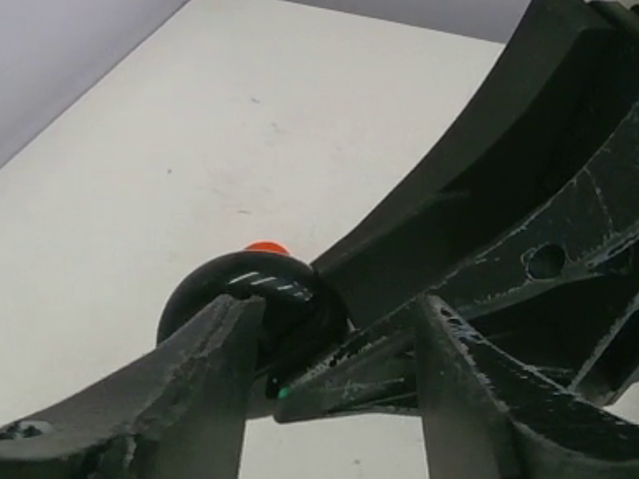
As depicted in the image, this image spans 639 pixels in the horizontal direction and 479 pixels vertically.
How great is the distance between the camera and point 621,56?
0.489 feet

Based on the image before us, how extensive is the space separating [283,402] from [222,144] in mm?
492

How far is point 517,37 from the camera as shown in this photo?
16.2cm

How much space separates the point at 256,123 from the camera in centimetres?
64.1

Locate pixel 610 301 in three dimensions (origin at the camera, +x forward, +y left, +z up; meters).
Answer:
(0.153, -0.069, -0.015)

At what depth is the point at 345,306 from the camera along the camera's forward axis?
0.574 feet

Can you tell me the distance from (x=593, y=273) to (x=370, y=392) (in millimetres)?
64

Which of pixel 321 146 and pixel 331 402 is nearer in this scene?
pixel 331 402

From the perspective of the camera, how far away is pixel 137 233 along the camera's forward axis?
57.8 cm

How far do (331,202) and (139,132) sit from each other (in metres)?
0.238

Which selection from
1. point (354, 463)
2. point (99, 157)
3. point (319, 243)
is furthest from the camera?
point (99, 157)

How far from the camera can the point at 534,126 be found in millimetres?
161

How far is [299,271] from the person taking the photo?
0.543 feet

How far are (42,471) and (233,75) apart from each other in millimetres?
679

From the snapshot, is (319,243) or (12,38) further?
(12,38)

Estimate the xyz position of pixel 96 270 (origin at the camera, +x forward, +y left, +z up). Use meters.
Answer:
(0.561, 0.192, -0.026)

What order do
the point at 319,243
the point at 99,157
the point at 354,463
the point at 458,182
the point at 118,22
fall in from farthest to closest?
1. the point at 118,22
2. the point at 99,157
3. the point at 319,243
4. the point at 354,463
5. the point at 458,182

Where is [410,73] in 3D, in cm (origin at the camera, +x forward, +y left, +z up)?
(64.3, -9.1, 16.6)

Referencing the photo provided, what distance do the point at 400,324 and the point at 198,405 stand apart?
0.070 m

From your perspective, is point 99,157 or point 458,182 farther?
point 99,157

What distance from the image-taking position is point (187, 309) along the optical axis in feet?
0.505

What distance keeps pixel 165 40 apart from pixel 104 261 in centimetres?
32.8

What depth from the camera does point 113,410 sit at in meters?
0.082
